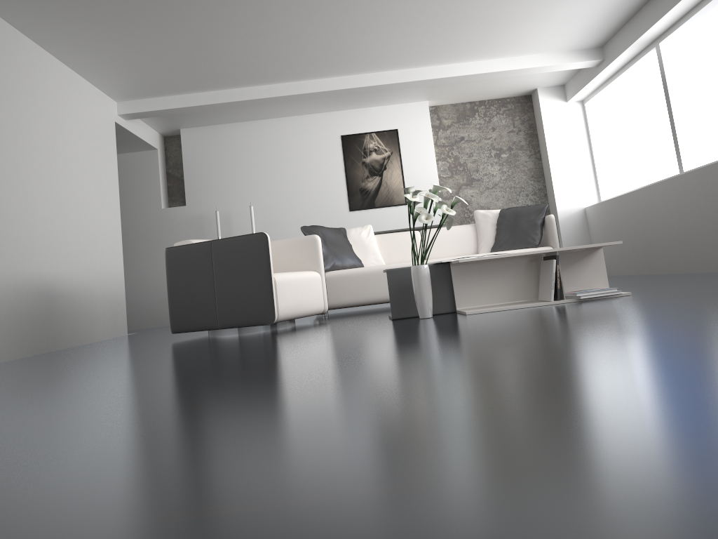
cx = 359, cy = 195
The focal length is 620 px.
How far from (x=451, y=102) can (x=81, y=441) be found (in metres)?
7.49

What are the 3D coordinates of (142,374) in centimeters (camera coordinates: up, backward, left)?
(-68, -235, 82)

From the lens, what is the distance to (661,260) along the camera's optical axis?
601 centimetres

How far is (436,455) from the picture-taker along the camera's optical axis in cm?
85

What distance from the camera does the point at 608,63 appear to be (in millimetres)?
6698

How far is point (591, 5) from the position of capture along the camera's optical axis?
5632mm

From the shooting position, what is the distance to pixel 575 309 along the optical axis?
3.05 metres

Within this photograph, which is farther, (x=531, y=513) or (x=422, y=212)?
(x=422, y=212)

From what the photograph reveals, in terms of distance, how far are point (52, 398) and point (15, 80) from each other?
11.7 feet

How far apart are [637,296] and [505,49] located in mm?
3748

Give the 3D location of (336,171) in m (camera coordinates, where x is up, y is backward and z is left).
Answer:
(0.31, -7.97, 0.29)

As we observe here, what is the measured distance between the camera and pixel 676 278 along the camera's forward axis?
480cm

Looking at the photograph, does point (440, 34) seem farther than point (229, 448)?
Yes

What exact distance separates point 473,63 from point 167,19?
334 centimetres

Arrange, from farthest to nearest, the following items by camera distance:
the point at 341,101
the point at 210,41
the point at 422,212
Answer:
the point at 341,101
the point at 210,41
the point at 422,212

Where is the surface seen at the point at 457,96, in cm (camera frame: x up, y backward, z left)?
(129, -805, -129)

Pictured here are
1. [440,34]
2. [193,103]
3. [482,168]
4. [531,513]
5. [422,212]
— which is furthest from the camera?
[482,168]

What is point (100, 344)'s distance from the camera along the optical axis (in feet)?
16.3

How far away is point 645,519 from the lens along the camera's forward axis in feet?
1.87

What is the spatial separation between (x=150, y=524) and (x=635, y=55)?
22.4ft

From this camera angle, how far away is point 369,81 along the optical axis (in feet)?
22.2

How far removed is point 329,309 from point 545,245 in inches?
81.0

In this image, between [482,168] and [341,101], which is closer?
[341,101]
